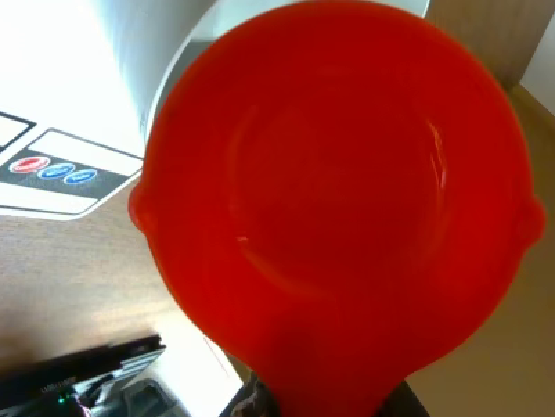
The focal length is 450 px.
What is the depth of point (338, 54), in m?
0.074
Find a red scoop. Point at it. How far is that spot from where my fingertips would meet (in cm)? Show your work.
Where the fingertips would meet: at (331, 381), depth ≈ 9.5 cm
Red scoop: at (339, 215), depth ≈ 7.6 cm
Ahead = object depth − fingertip depth = 7.6 − 9.5 = -1.9 cm
Right of the fingertips ≈ 0.2 cm
Down from the fingertips ≈ -3.5 cm
Total distance = √(ahead² + right² + down²) = √((-1.9)² + 0.2² + (-3.5)²) = 4.0 cm
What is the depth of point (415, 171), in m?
0.074
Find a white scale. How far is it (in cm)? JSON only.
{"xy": [44, 56], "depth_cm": 15.4}
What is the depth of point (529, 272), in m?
0.853
